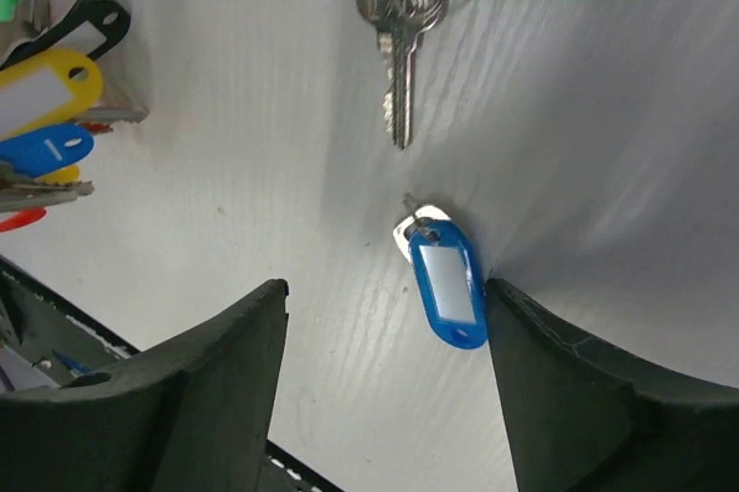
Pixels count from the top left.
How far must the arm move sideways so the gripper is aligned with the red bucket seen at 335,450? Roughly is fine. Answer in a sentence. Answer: I can't find the red bucket in this picture.
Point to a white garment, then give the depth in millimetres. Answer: The camera can't see the white garment from here.
Where in the image can you see a blue-tagged key? Answer: 445,288
